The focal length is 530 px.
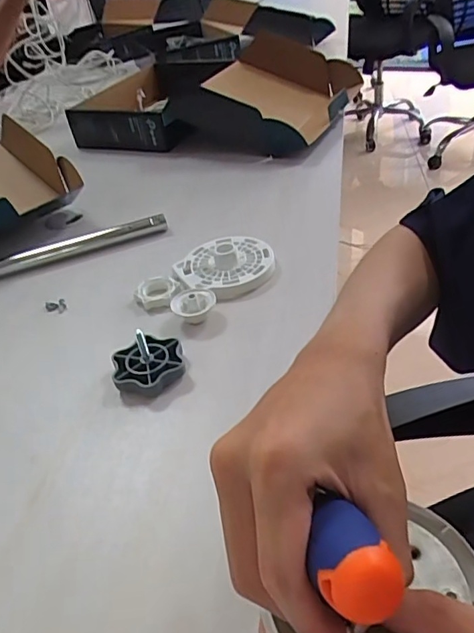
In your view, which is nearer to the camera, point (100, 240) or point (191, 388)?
point (191, 388)

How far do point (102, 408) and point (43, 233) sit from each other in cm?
37.6

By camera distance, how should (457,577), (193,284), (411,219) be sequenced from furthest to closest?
(193,284) → (411,219) → (457,577)

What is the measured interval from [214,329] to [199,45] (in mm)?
995

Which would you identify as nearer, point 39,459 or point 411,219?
point 411,219

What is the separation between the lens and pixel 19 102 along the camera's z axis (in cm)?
123.5

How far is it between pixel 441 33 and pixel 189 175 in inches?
55.70

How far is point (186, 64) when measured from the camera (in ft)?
3.821

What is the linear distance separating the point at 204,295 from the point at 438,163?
1.906 meters

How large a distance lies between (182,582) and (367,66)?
7.651 feet

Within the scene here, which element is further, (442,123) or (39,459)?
(442,123)

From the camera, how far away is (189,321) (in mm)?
597

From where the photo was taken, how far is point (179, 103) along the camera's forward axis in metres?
0.930

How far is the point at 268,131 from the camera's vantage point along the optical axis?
0.863 m

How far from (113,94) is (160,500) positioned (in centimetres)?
83.7

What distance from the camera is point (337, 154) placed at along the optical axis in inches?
35.99

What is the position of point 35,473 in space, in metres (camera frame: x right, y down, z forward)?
(-0.181, 0.141, 0.476)

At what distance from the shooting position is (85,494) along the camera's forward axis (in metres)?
0.453

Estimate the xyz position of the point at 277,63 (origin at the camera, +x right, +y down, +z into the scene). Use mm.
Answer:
(78, -486, 1042)

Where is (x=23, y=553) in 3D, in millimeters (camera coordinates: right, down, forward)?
(-168, 186, 414)

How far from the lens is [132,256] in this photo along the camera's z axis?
2.489 feet

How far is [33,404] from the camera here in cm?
55.6

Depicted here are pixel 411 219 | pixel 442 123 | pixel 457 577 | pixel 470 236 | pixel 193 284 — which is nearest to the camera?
pixel 457 577
